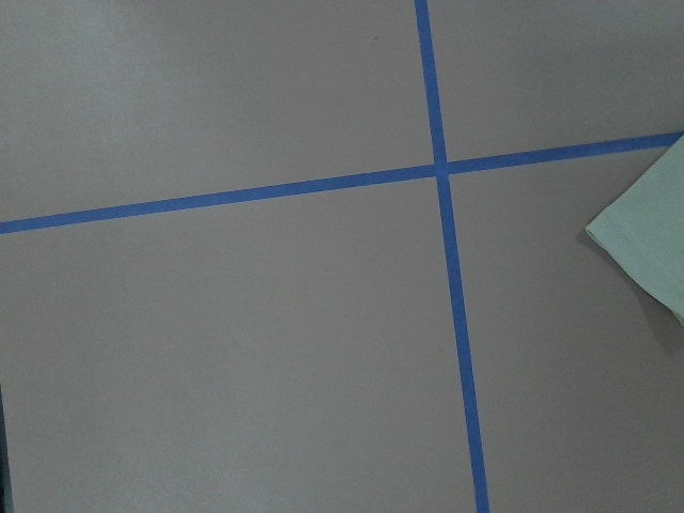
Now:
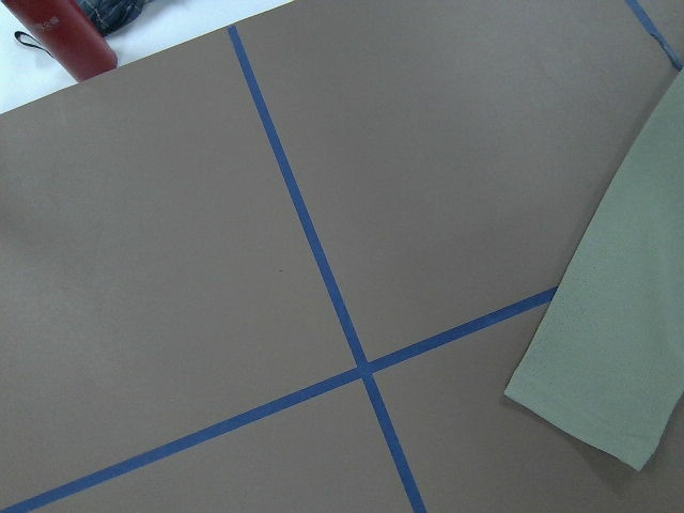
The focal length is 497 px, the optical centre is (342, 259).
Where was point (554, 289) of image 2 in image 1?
[678, 134]
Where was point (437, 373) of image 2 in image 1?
[519, 191]
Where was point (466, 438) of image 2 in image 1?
[529, 263]
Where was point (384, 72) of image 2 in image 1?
out of view
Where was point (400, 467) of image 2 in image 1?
[451, 273]
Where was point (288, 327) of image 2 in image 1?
[370, 104]
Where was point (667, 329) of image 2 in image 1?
out of view
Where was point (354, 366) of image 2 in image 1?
[431, 162]
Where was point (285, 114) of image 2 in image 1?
out of view
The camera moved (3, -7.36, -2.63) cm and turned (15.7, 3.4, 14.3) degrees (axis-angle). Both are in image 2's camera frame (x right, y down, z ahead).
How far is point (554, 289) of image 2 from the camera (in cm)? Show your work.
In image 1: (678, 134)
Lens distortion: small
Without the rotation = (678, 134) rotated by (-15.7, -3.4, -14.3) degrees = (601, 205)
Shift in y = 205 - 289 = -84 px
Pixels from centre = 205 - 259 = -54 px
Depth = (focal length × move down - pixels from centre × move ahead) / shift = (497 × (-7.36) - (-54) × (-2.63)) / (-84) = (-3657.92 - 142.02) / (-84) = -3799.94 / (-84) = 45.2 cm
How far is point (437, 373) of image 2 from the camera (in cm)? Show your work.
In image 1: (519, 191)
Lens distortion: small
Without the rotation = (519, 191) rotated by (-15.7, -3.4, -14.3) degrees = (480, 290)
Shift in y = 290 - 373 = -83 px
Pixels from centre = 290 - 259 = 31 px
Depth = (focal length × move down - pixels from centre × move ahead) / shift = (497 × (-7.36) - 31 × (-2.63)) / (-83) = (-3657.92 - (-81.53)) / (-83) = -3576.39 / (-83) = 43.1 cm
